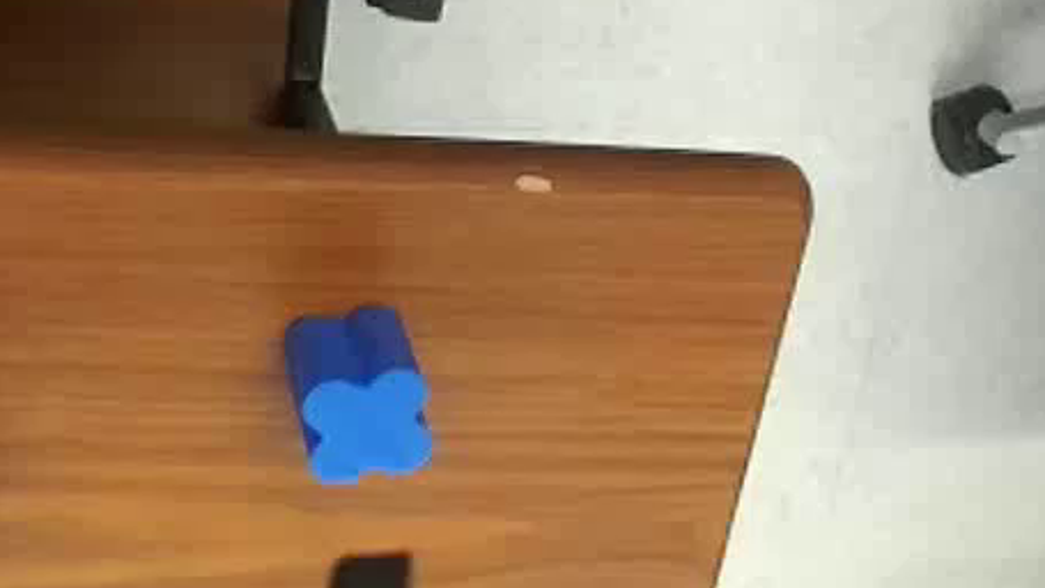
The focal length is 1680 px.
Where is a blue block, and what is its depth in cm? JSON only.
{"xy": [361, 396], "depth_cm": 46.8}
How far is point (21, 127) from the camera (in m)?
0.460
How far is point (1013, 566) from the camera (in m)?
1.580
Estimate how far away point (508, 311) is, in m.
0.515
